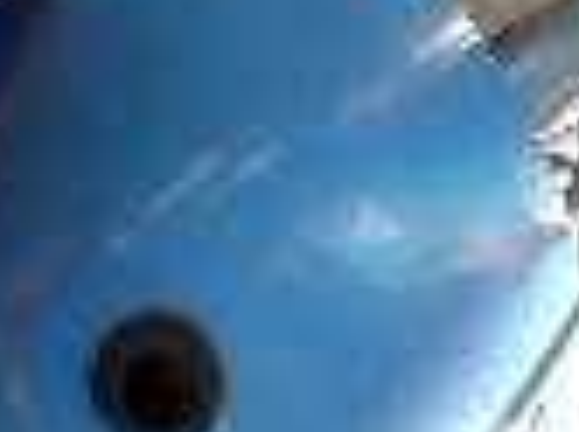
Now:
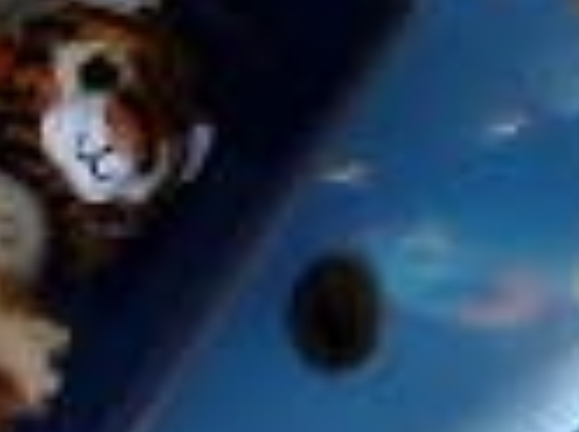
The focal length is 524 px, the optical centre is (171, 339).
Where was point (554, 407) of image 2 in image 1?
[499, 356]
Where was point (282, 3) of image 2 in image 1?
out of view
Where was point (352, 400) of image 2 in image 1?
out of view
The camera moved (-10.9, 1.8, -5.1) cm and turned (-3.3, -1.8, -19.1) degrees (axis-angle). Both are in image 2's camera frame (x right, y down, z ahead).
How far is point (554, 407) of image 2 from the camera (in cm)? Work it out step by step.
In image 1: (499, 356)
Lens distortion: too large to triangulate
Depth by eye ≈ 46.0 cm
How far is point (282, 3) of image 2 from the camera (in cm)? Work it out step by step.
In image 1: out of view, so can't triangulate
Depth by eye ≈ 25.0 cm
